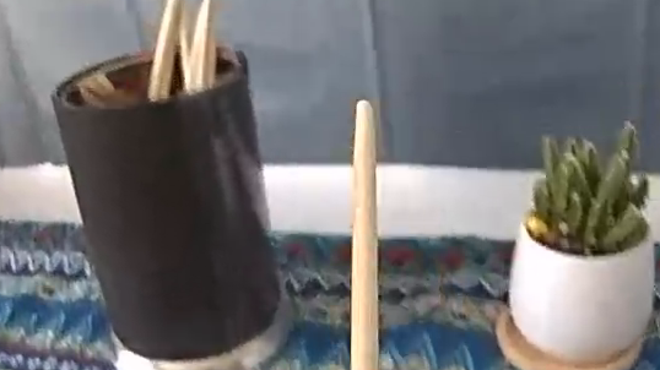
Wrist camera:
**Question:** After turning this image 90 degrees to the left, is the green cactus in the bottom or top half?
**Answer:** top

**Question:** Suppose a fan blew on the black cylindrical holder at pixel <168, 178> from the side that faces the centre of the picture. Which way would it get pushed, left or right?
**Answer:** left

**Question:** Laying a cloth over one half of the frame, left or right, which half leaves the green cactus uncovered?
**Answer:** left

